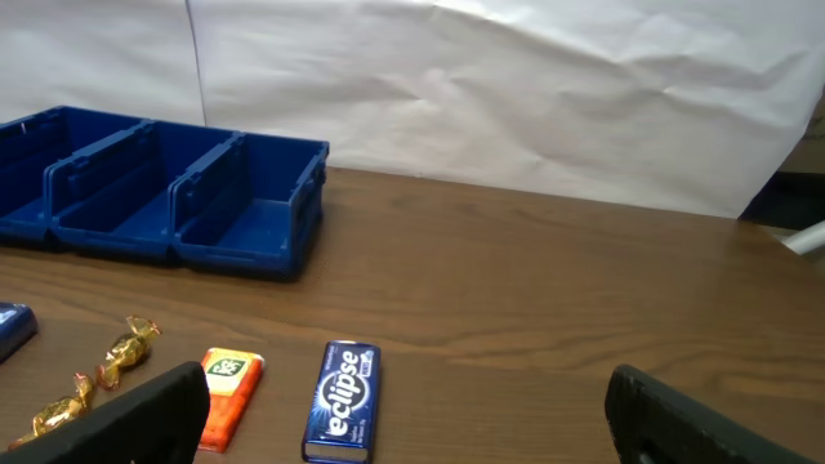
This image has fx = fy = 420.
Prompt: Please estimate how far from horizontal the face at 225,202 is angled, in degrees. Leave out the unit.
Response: 87

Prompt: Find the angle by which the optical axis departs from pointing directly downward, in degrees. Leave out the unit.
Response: 60

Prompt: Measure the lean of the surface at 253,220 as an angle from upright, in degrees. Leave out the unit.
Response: 89

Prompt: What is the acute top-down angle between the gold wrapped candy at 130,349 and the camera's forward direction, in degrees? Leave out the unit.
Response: 19

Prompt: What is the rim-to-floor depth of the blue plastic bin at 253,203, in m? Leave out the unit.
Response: 0.08

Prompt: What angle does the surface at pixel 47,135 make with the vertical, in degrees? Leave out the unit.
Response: 1

